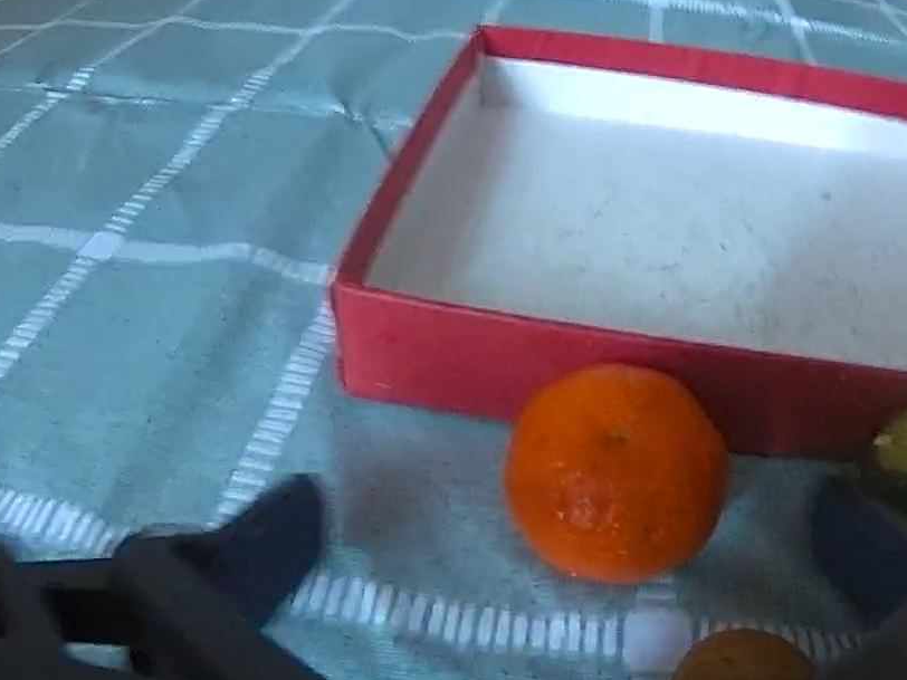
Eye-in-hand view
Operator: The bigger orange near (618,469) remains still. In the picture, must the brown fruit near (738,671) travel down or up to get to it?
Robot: up
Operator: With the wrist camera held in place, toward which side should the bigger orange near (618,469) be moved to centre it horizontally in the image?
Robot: left
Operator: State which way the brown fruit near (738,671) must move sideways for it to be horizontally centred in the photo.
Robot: left
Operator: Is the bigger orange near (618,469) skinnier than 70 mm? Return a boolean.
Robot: true
